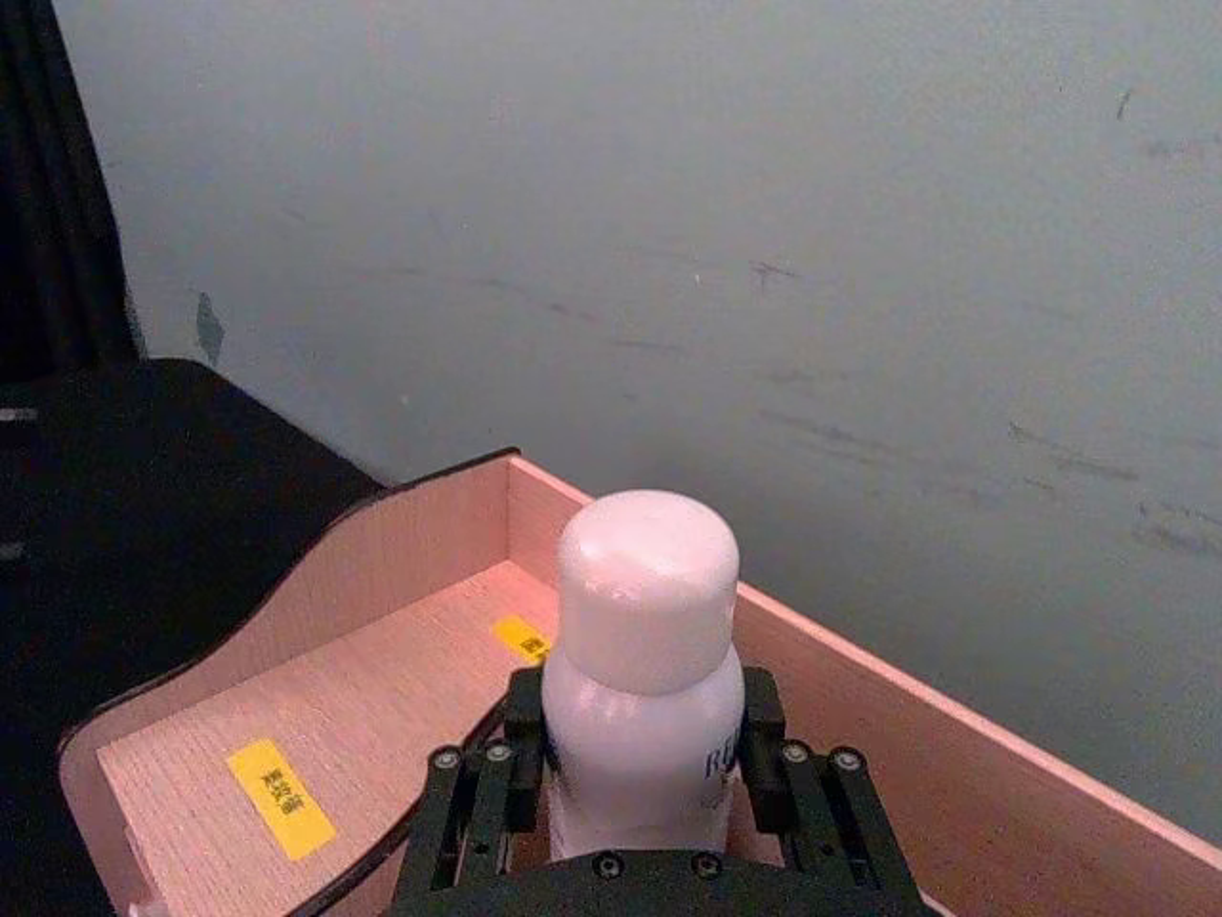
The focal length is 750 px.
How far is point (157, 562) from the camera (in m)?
0.474
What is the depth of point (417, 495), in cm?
30.2
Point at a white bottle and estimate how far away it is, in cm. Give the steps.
Position in the image: (642, 669)
Edge pixels: (545, 677), (740, 669)
Size in pixels = sqrt((740 - 545)^2 + (677 - 669)^2) = 195 px
True size ≈ 3.7 cm
Distance from the camera = focal length * true size / size in pixels = 750 * 3.7 / 195 = 14.2 cm
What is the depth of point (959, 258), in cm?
25.3
